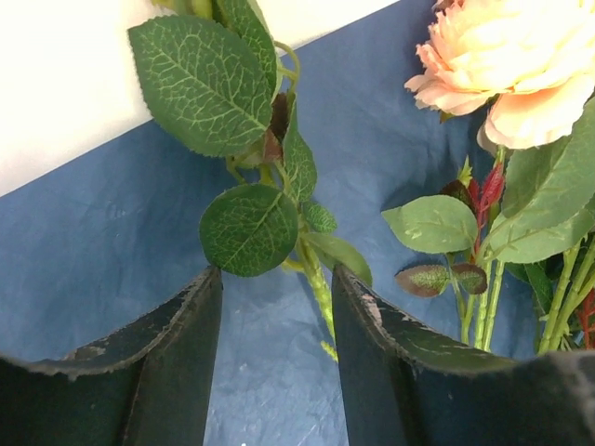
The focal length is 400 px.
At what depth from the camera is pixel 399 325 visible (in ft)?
0.297

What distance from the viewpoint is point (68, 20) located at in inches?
5.41

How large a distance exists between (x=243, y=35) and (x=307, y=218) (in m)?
0.072

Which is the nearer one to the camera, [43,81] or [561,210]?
[43,81]

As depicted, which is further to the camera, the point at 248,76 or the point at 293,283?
the point at 293,283

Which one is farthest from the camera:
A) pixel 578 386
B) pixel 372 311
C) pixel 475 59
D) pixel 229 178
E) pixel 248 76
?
pixel 229 178

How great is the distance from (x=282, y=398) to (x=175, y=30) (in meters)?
0.157

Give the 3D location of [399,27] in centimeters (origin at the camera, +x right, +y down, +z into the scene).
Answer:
(4.5, -8.7, 18.0)

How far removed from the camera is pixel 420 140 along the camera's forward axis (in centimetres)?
19.3

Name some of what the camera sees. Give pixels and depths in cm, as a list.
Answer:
- thin leafy stem (315, 273): 16.5 cm

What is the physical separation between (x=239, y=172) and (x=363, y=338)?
8.5cm

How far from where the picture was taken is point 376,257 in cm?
19.4

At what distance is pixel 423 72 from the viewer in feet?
0.613

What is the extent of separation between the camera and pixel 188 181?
151mm

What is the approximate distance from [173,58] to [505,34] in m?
0.109

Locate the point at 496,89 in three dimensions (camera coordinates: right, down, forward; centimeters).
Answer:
(6.9, -4.7, 14.2)

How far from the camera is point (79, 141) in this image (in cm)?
14.4

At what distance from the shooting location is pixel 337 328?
5.09 inches
